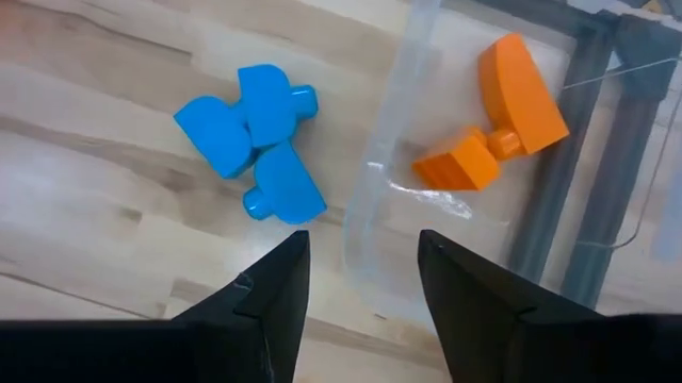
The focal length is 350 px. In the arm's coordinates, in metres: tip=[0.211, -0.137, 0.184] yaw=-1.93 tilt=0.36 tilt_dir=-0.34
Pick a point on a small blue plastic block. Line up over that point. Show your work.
Small blue plastic block: at (285, 196)
Spot straight below the gripper: (363, 229)
Offset right in the image ≈ -0.055 m
Offset up in the image ≈ 0.012 m
Image right, in the arm's axes = (cos(yaw), sin(yaw)) = (cos(-1.93), sin(-1.93)) = (-0.352, -0.936)
Image up, in the arm's axes = (-sin(yaw), cos(yaw)) = (0.936, -0.352)
Move = offset right × image right + offset up × image up = -0.055 × (-0.352, -0.936) + 0.012 × (0.936, -0.352) = (0.031, 0.047) m
Target = tip + move = (0.211, -0.137) + (0.031, 0.047) = (0.242, -0.090) m
Length of the move = √(0.031² + 0.047²) = 0.056 m
Lined up to begin with (within 0.02 m)? 0.056 ≥ 0.02, so no
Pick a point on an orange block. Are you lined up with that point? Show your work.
Orange block: at (519, 104)
Spot straight below the gripper: (363, 229)
Offset right in the image ≈ 0.133 m
Offset up in the image ≈ 0.089 m
Image right, in the arm's axes = (cos(yaw), sin(yaw)) = (cos(-1.93), sin(-1.93)) = (-0.352, -0.936)
Image up, in the arm's axes = (-sin(yaw), cos(yaw)) = (0.936, -0.352)
Move = offset right × image right + offset up × image up = 0.133 × (-0.352, -0.936) + 0.089 × (0.936, -0.352) = (0.036, -0.156) m
Target = tip + move = (0.211, -0.137) + (0.036, -0.156) = (0.247, -0.293) m
Length of the move = √(0.036² + (-0.156)²) = 0.160 m
Lined up (within 0.02 m)? 0.160 ≥ 0.02, so no
